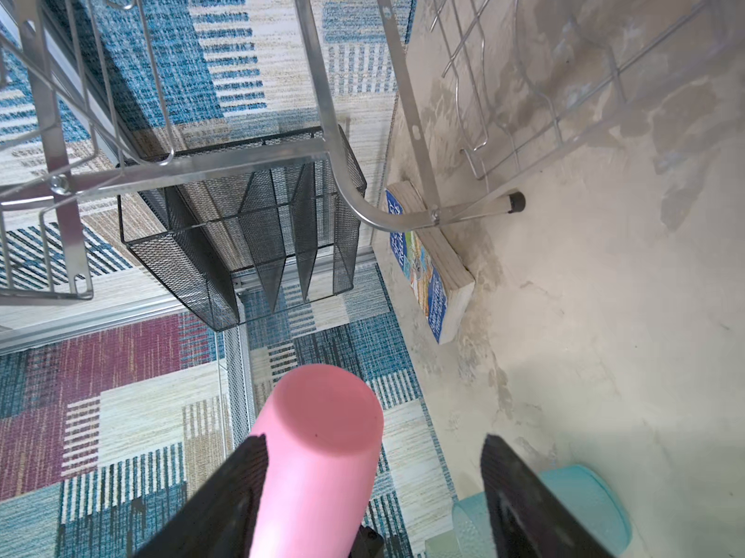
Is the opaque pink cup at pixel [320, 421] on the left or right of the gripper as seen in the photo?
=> Left
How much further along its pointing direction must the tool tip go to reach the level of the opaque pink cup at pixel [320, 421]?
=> Approximately 4.4 centimetres
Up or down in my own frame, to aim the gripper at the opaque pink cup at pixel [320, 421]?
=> Down
